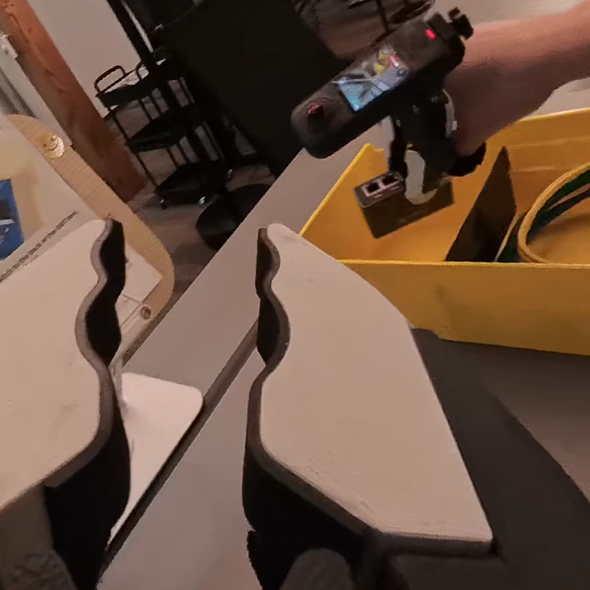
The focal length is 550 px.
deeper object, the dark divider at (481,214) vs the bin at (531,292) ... dark divider
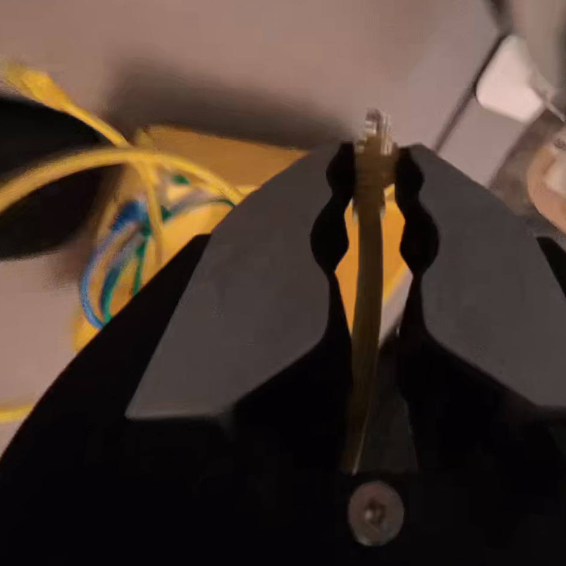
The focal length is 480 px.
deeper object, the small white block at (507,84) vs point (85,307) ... small white block at (507,84)
